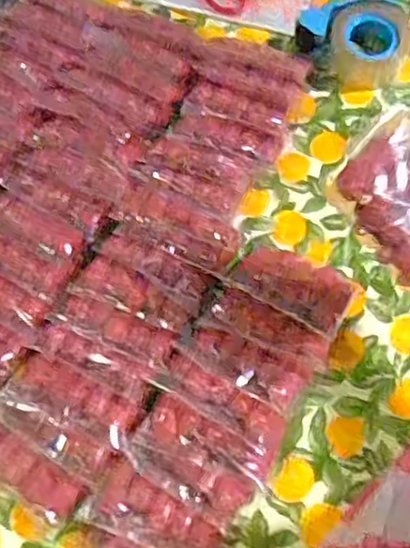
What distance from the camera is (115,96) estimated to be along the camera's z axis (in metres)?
0.848

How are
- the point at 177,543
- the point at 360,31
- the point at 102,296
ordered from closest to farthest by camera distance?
the point at 177,543 → the point at 102,296 → the point at 360,31

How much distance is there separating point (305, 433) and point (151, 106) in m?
0.434

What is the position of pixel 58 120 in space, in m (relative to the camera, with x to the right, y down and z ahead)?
(-0.181, -0.190, 0.839)

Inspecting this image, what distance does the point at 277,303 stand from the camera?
0.738m

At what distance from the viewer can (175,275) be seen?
0.754m

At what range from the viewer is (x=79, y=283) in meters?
0.769

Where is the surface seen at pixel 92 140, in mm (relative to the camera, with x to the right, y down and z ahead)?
(-136, -163, 823)

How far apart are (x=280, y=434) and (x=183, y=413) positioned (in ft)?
0.331

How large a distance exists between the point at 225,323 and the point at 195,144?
0.225 metres

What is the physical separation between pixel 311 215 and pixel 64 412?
36.5 cm

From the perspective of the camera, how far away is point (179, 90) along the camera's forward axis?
844 mm

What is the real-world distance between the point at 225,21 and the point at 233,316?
445 millimetres

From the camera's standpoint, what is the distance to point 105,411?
71.7 cm

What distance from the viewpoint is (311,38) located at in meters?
0.847

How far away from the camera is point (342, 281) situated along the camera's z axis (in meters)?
0.777

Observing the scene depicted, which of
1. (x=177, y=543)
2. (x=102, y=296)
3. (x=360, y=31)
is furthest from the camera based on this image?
(x=360, y=31)

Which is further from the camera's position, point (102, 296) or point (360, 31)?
point (360, 31)

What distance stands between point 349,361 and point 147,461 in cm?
24.5

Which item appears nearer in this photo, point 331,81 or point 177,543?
point 177,543

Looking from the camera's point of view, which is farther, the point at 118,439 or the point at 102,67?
the point at 102,67

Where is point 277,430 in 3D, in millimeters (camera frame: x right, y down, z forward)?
(73, 157, 691)

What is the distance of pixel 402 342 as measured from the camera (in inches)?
30.08
